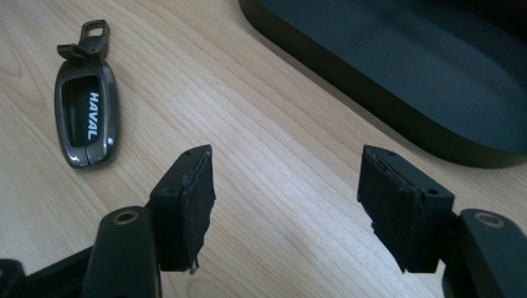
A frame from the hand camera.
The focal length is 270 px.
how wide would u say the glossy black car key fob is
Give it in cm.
4.0 centimeters
